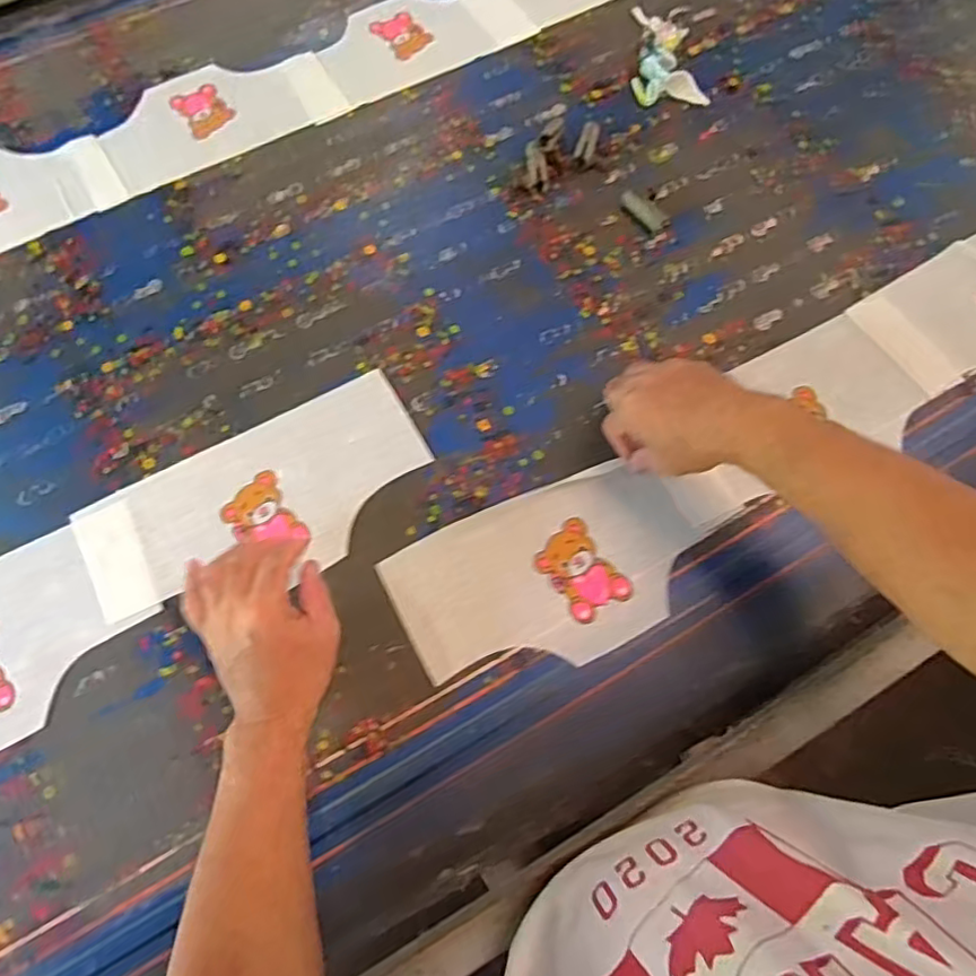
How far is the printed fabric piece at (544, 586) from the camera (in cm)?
60.4
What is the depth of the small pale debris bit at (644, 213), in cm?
74.5
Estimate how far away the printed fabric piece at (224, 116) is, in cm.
81.7
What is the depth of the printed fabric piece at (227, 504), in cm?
62.5
